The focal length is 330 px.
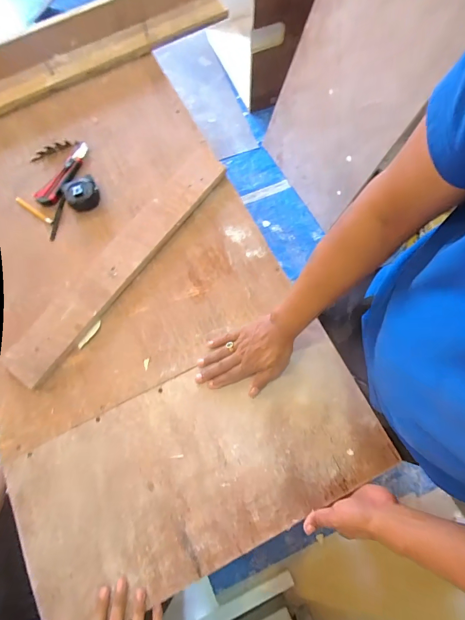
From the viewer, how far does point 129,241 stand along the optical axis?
0.668 m

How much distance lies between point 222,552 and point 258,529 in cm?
6.5

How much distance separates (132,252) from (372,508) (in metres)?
0.596

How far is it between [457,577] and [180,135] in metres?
0.896

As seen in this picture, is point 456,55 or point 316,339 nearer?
point 316,339

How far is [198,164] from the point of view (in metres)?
0.735

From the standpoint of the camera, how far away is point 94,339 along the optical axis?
620 millimetres

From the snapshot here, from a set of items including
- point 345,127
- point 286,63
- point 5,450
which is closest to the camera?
point 5,450

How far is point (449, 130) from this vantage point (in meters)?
0.233

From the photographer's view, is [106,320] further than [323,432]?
Yes

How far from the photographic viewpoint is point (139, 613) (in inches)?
18.84

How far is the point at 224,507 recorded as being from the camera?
536 millimetres

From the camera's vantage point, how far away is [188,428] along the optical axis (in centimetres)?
57.0

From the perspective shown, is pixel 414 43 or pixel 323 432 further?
pixel 414 43

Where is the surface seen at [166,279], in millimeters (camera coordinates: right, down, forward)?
(-133, -62, 659)

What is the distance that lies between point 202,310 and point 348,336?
10.73 inches

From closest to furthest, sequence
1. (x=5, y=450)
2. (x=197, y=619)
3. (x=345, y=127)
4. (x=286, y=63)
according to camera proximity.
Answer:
(x=5, y=450) < (x=197, y=619) < (x=345, y=127) < (x=286, y=63)

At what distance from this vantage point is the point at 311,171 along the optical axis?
4.788 feet

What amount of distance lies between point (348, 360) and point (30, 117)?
904mm

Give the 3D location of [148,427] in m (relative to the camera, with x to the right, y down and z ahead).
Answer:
(-0.147, 0.203, 0.571)

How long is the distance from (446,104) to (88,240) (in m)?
0.629

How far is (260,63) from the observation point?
5.128 ft

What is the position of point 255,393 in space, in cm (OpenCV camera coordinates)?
(4.0, 14.6, 57.4)
